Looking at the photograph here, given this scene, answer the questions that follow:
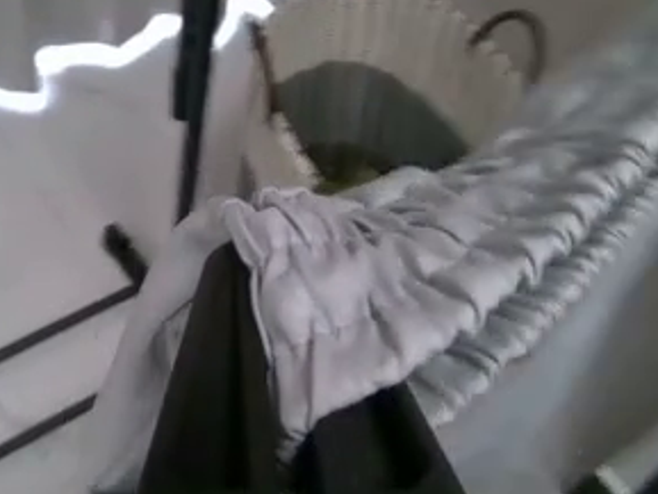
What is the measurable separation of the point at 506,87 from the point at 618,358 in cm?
60.0

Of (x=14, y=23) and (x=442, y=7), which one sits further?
(x=14, y=23)

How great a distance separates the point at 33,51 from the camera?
4.430 ft

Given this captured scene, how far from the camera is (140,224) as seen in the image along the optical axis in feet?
4.239

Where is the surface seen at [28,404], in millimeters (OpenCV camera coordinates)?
(-445, 234, 1040)

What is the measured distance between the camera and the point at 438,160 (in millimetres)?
1162

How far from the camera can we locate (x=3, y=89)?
4.485ft

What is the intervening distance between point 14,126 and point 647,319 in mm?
1219

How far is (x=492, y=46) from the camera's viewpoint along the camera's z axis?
1003 mm

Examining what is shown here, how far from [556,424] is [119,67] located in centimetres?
107.1

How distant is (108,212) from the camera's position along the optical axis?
1.294 meters

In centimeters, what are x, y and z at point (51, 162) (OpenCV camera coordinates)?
(-51.7, -16.0, 133.2)

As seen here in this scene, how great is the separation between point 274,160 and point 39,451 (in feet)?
1.778

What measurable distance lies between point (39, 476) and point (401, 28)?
0.832 meters

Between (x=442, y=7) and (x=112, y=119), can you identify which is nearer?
(x=442, y=7)

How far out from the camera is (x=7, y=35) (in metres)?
1.288

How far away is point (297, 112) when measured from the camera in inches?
47.28

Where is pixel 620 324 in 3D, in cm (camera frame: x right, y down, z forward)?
(50.6, 13.9, 139.7)

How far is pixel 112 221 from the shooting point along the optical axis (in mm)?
1280

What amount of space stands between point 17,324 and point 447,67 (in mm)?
754
